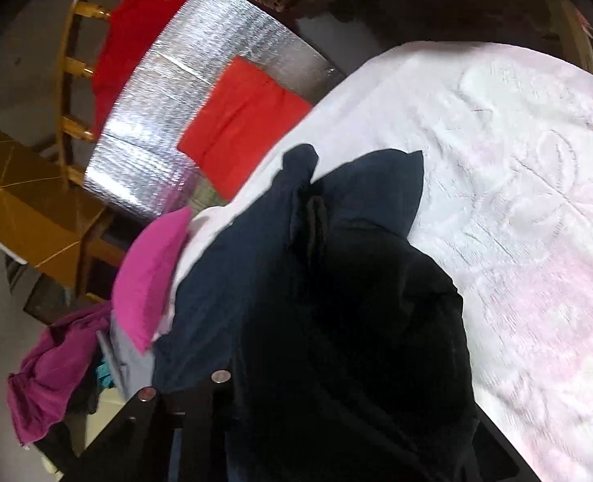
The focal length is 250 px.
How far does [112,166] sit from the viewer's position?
79.0 cm

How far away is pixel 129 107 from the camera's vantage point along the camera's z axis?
67.8 cm

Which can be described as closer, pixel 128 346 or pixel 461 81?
pixel 461 81

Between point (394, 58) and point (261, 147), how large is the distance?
1.376 ft

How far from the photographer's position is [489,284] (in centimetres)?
11.9

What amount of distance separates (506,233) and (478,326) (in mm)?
65

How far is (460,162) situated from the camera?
17.2 centimetres

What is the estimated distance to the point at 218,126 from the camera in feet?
2.385

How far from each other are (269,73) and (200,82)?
0.240 m

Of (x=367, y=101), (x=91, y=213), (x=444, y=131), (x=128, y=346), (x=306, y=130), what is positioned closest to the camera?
(x=444, y=131)

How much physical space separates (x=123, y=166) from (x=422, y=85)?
3.395 ft

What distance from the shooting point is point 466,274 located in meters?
0.135

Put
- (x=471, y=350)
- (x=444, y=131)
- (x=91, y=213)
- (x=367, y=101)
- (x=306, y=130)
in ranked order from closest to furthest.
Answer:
1. (x=471, y=350)
2. (x=444, y=131)
3. (x=367, y=101)
4. (x=306, y=130)
5. (x=91, y=213)

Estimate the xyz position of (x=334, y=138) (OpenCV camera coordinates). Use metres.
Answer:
(0.058, -0.162, 0.367)

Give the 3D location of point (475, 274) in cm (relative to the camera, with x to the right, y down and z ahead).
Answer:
(11.5, 1.9, 13.0)

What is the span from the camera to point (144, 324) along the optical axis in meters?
0.519

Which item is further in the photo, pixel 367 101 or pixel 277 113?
pixel 277 113

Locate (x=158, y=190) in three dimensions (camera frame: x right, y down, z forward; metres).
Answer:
(-0.576, -0.224, 0.920)

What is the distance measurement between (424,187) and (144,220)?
1124mm

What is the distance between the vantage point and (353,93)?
16.44 inches

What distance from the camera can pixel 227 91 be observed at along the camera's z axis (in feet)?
2.276

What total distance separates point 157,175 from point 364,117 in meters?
0.871

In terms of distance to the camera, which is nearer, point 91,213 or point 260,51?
point 260,51
